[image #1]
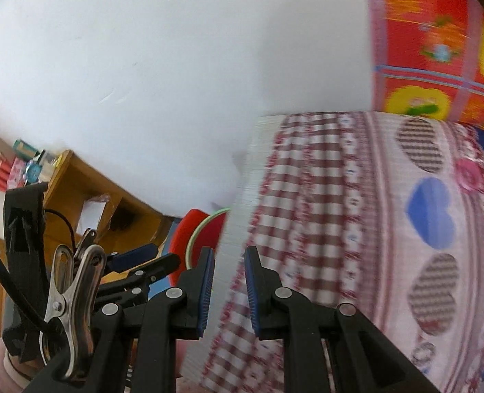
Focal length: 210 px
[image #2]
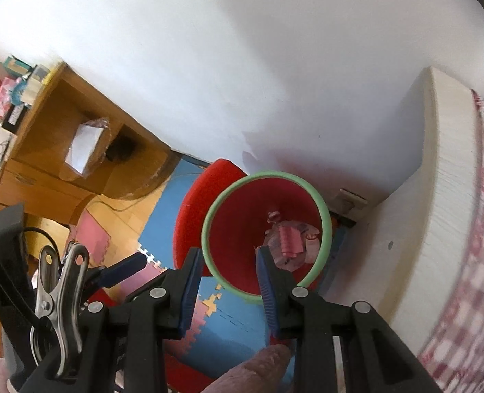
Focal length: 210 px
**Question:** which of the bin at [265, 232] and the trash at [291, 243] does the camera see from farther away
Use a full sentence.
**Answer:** Seen from the camera, of the bin at [265, 232] and the trash at [291, 243] the further one is the bin.

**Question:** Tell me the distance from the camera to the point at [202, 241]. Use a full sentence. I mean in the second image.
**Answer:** The estimated depth of the point at [202, 241] from the camera is 40.6 cm.

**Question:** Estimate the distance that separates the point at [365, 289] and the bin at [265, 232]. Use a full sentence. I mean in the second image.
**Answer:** The Euclidean distance from the point at [365, 289] to the bin at [265, 232] measures 37.6 cm.

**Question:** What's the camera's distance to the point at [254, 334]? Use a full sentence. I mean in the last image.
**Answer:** From where the picture was taken, the point at [254, 334] is about 75.1 cm away.

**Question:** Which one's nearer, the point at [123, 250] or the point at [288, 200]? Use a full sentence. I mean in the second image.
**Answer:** Of the point at [123, 250] and the point at [288, 200], the one in front from the camera's view is the point at [288, 200].

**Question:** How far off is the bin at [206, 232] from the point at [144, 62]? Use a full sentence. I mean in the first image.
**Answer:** The bin at [206, 232] lies at a distance from the point at [144, 62] of about 50.3 cm.

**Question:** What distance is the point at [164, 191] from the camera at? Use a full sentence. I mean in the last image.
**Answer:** Measured from the camera, the point at [164, 191] is 108.6 cm away.

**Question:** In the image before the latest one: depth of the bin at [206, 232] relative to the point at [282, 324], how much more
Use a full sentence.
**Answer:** The depth of the bin at [206, 232] minus the depth of the point at [282, 324] comes out to 57.3 cm.

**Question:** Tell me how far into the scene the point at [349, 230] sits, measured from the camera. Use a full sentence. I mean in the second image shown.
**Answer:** The point at [349, 230] lies at roughly 64.6 cm from the camera.

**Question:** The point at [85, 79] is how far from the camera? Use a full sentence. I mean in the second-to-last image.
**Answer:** The point at [85, 79] lies at roughly 29.7 cm from the camera.

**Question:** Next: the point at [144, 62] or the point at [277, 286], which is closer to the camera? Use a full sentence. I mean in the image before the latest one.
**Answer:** Between the point at [144, 62] and the point at [277, 286], the one that comes first in depth is the point at [277, 286].

